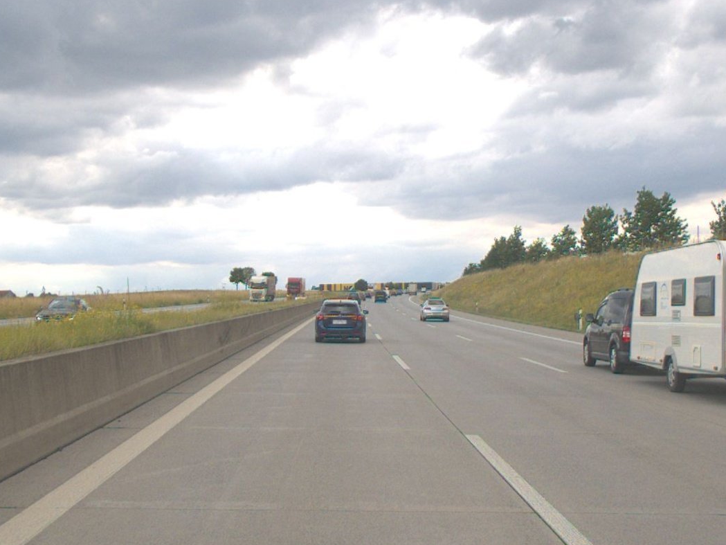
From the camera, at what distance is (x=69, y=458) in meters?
10.6

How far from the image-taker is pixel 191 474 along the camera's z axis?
9.66 m

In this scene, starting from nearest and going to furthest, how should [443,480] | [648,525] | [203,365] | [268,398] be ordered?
[648,525] < [443,480] < [268,398] < [203,365]

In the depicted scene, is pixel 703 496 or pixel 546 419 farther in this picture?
pixel 546 419

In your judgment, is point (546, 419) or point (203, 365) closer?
point (546, 419)

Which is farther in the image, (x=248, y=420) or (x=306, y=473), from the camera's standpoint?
(x=248, y=420)

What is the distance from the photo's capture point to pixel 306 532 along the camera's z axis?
24.4 ft

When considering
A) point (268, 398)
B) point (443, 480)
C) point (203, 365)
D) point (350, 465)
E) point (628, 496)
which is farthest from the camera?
point (203, 365)

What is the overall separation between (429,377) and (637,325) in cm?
459

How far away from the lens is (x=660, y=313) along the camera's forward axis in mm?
20753

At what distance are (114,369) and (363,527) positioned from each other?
7.62 meters

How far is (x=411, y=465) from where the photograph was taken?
1039 cm

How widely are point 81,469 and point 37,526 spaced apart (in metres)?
2.48

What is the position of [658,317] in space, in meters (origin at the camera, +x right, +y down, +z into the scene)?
(5.47, 0.79, 20.68)

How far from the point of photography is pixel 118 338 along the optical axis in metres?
16.0

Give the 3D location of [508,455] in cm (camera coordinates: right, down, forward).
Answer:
(146, 175, 1120)

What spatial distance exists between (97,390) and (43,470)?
11.4 feet

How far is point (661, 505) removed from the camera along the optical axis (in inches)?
332

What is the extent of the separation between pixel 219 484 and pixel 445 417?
5.97 meters

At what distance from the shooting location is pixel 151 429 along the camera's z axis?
1309 centimetres

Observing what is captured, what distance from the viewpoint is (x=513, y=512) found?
8191 mm

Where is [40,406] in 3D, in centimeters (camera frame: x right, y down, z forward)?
(-314, 125, 1085)

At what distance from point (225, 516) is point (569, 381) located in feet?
47.0
